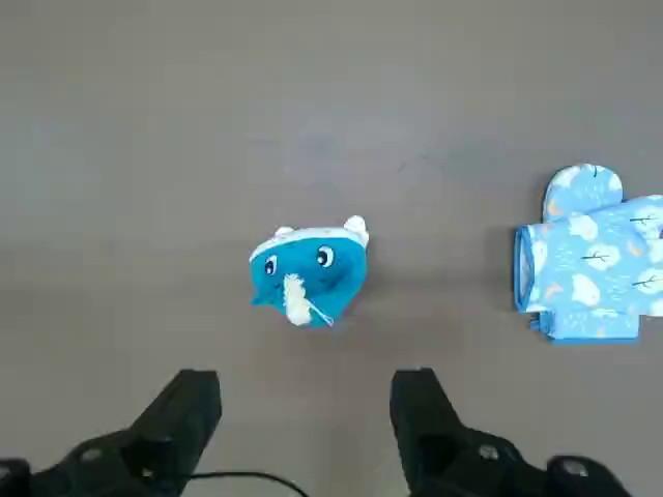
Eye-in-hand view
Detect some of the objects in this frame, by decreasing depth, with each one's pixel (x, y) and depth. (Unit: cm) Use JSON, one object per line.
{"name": "blue patterned oven mitt", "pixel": [594, 265], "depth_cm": 55.3}
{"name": "blue plush toy", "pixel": [311, 275], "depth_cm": 43.4}

